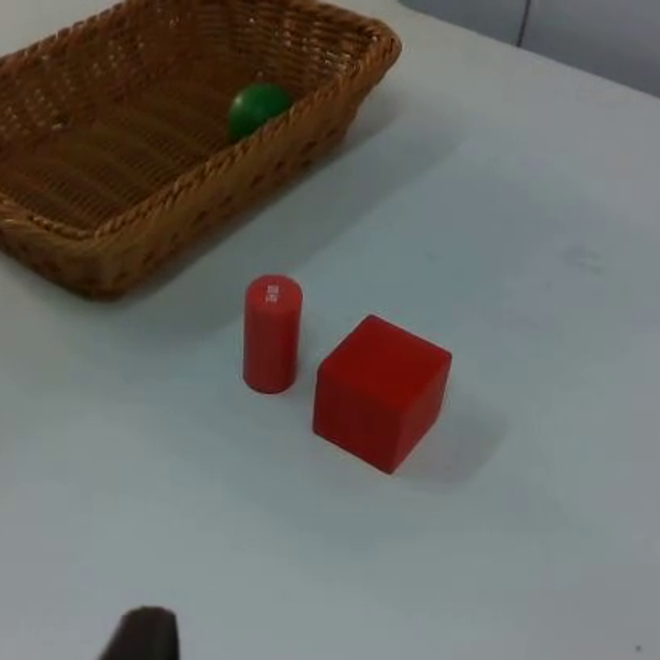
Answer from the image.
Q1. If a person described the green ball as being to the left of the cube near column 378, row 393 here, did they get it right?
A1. yes

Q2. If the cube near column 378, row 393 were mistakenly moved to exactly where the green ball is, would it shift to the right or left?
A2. left

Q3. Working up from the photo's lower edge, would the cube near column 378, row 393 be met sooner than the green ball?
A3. yes

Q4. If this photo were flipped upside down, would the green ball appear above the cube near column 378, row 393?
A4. no

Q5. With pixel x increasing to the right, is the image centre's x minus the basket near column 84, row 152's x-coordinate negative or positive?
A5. positive

